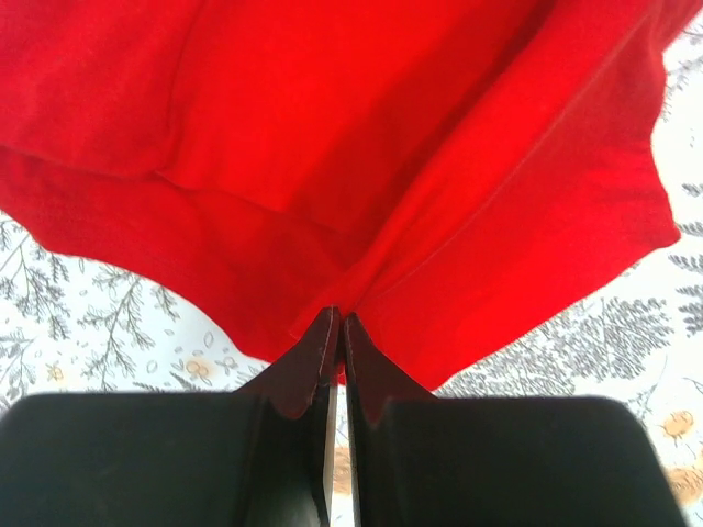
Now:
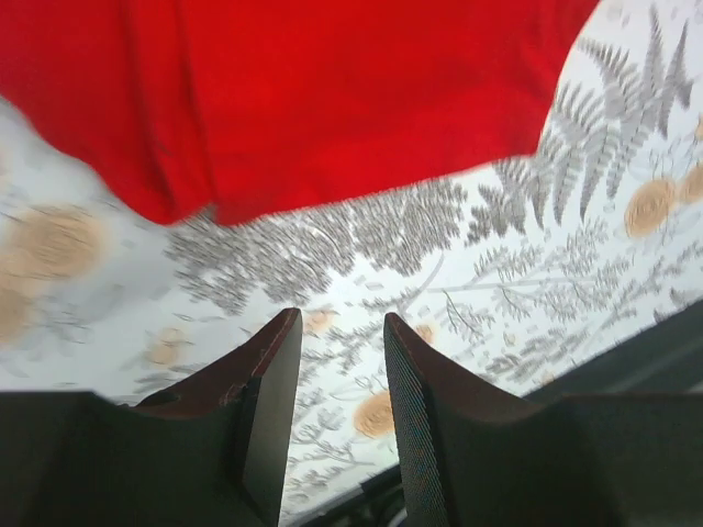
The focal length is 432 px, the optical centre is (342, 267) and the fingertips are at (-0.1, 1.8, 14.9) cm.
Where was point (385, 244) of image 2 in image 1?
[598, 364]
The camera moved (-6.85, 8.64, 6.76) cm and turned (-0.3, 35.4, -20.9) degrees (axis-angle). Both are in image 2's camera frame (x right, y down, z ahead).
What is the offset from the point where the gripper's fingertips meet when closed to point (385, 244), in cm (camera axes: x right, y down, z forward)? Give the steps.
Match in image 1: (598, 364)
Lens distortion: small
Without the rotation = (598, 364) rotated by (0.3, -35.4, 20.9) degrees = (268, 380)
Shift in y = 380 - 244 = 136 px
Pixels from centre = 380 - 267 = 113 px
Depth = (focal length * move down - pixels from centre * move ahead) / shift = (432 * 8.64 - 113 * 6.76) / 136 = (3732.48 - 763.88) / 136 = 2968.6 / 136 = 21.8 cm
Right of the camera = (x - centre x) * depth / focal length = (385 - 342) * 21.8 / 432 = 2.2 cm
Down from the camera = (y - centre y) * depth / focal length = (244 - 267) * 21.8 / 432 = -1.2 cm
From the fingertips = (right, down, depth) - fingertips = (2.2, -1.2, 21.8) - (-0.1, 1.8, 14.9) = (2.3, -3.0, 6.9) cm
Between the fingers? no
